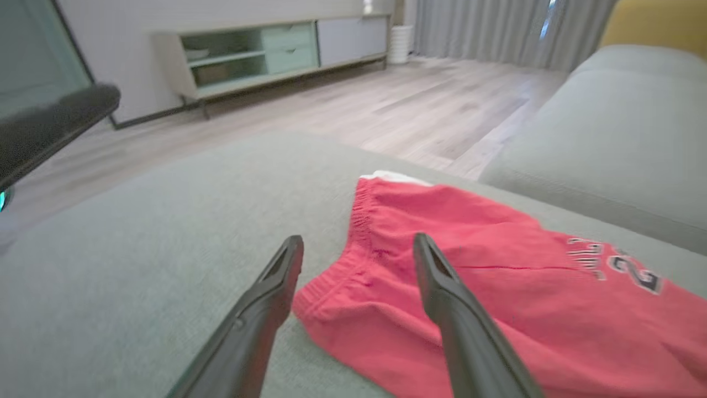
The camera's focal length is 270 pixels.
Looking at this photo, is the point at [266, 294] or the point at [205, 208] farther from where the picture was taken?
The point at [205, 208] is the more distant one.

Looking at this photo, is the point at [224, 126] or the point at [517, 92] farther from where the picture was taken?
The point at [517, 92] is the more distant one.

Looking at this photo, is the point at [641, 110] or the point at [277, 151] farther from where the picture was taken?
The point at [641, 110] is the more distant one.

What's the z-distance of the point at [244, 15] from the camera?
Roughly 1.946 m from the viewpoint.

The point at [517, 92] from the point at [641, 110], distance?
It's about 1.693 m.

